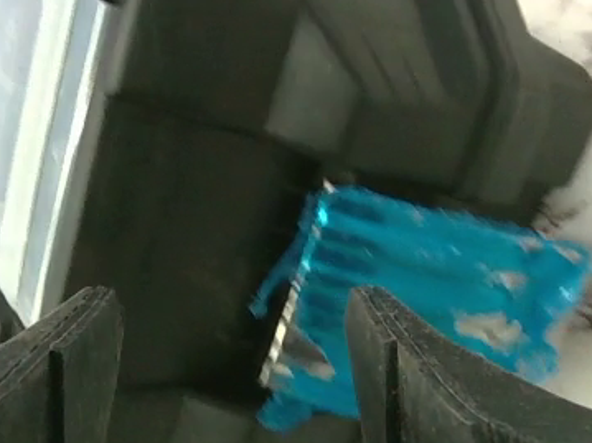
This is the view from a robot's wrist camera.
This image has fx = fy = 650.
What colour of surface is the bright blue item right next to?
The bright blue item is right next to a black surface.

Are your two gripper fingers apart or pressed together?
They are apart, with a gap between them.

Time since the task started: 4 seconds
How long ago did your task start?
4 seconds ago

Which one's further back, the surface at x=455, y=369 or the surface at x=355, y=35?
the surface at x=355, y=35

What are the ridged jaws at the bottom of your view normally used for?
They are normally used for gripping and holding objects.

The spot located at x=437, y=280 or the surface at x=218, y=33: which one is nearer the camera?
the surface at x=218, y=33

